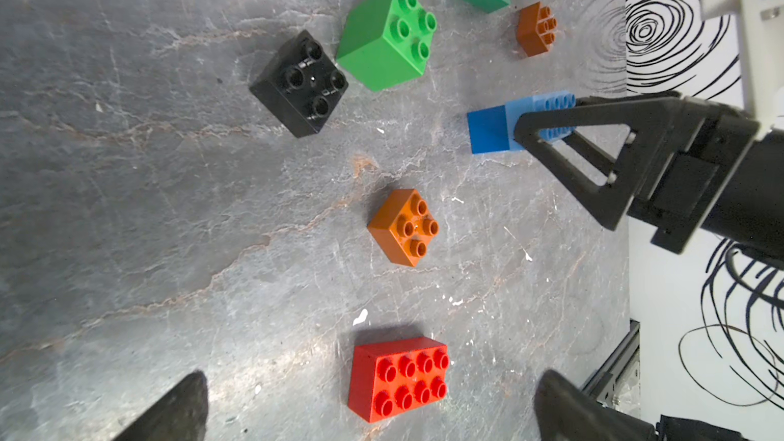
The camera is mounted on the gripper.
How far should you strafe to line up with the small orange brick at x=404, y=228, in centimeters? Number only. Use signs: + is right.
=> +2.0
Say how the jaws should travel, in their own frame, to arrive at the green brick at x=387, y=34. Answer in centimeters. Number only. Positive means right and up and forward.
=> +0.9, +7.7, +11.3
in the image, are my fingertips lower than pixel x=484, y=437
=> nope
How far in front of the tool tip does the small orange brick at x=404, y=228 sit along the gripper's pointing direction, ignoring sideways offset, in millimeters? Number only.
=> 99
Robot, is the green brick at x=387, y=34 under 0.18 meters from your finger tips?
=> yep
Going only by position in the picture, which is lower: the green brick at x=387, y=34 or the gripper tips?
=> the gripper tips
